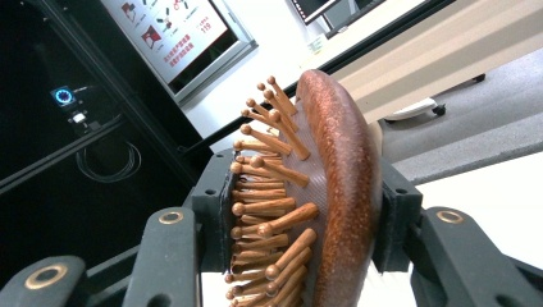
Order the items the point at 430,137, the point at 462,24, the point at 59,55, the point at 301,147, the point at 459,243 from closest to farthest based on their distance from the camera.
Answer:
the point at 459,243 → the point at 301,147 → the point at 462,24 → the point at 59,55 → the point at 430,137

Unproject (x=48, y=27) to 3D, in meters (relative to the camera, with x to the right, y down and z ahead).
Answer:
(-0.977, -0.553, 1.212)

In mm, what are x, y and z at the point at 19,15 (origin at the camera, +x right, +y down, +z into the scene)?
(-1044, -573, 1155)

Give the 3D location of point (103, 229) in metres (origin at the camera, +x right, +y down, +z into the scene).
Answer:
(-0.730, 0.333, 1.204)

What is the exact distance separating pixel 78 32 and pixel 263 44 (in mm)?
819

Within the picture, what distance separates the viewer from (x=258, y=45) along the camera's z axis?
126.2 centimetres

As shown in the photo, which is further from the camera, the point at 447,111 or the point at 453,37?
the point at 447,111

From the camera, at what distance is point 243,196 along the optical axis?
0.09 meters

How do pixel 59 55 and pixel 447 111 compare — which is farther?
pixel 447 111

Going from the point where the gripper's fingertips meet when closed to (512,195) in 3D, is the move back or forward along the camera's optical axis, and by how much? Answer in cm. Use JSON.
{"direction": "forward", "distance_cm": 15.1}

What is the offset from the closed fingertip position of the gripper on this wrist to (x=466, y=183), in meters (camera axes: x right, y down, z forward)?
(0.210, 0.027, 0.195)

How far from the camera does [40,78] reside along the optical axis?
3.798ft

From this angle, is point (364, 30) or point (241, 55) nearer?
point (364, 30)

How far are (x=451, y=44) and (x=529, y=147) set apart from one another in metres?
0.50

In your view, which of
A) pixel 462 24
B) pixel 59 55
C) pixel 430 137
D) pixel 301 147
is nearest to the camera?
pixel 301 147

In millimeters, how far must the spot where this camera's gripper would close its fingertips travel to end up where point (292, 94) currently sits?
923

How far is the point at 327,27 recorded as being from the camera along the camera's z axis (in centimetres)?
185.5

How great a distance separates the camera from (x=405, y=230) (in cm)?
8.3

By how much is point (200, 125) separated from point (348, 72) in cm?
87.7

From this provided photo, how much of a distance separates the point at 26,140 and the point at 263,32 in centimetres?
105.3

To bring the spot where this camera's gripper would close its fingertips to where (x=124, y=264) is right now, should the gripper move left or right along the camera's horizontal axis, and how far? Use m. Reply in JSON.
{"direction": "left", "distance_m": 0.046}

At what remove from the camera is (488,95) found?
147.8 centimetres

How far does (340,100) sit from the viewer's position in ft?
0.27

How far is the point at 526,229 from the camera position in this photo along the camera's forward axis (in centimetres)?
21.1

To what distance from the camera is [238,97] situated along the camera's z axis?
143.2 cm

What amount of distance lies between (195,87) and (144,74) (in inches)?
10.38

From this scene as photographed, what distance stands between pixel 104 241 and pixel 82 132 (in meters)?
0.49
